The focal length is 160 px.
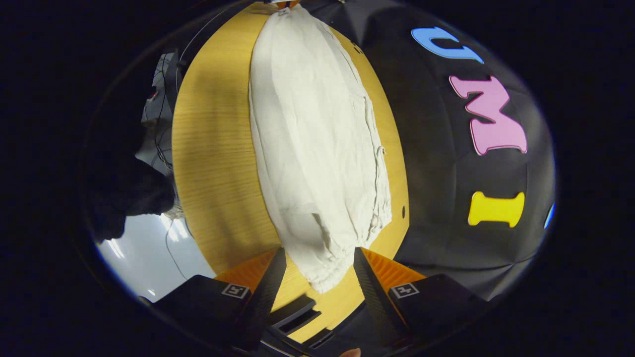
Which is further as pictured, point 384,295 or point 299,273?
point 299,273

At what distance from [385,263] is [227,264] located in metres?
0.122

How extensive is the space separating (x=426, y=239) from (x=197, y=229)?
79.1cm

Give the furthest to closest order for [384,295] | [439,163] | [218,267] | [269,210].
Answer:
[439,163]
[269,210]
[218,267]
[384,295]

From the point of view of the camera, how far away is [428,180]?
0.528m

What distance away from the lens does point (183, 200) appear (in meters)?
0.078

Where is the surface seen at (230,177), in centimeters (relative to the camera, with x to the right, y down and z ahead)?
(-6.7, -0.4, 10.8)

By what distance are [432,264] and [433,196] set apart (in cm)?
39.1

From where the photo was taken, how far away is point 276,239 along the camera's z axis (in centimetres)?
13.3

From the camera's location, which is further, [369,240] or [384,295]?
[369,240]

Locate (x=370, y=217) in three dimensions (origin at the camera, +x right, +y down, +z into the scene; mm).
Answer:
(90, 68, 258)

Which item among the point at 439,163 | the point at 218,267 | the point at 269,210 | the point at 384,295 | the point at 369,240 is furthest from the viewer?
the point at 439,163

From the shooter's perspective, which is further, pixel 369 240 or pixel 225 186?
pixel 369 240

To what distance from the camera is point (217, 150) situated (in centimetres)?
10.0

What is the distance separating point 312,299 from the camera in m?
0.137

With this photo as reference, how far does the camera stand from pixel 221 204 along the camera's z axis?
0.100 m

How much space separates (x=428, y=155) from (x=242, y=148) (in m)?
0.638

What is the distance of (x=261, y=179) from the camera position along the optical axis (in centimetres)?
12.7

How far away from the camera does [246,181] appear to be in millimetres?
118

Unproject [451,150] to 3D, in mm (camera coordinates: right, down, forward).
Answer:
(491, -132, 423)

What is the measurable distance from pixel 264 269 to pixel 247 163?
0.093 m

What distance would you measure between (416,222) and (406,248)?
175 mm

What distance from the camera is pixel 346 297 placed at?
0.215m
